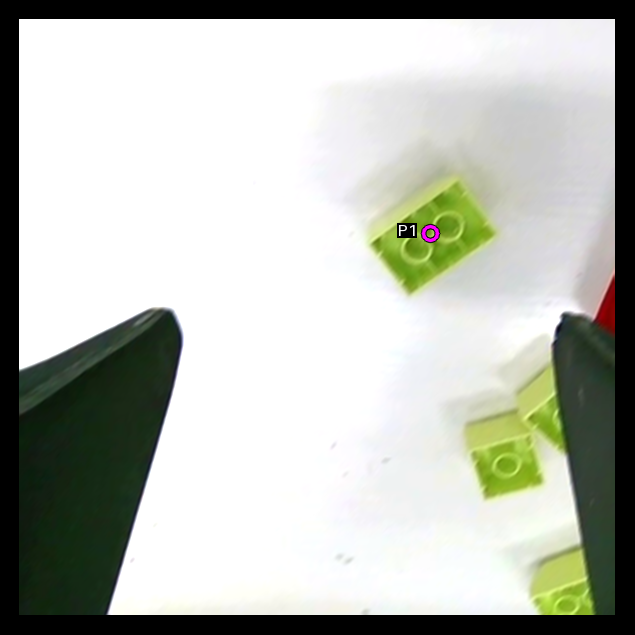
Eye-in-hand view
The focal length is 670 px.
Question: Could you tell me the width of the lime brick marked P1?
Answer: 4.7 cm.

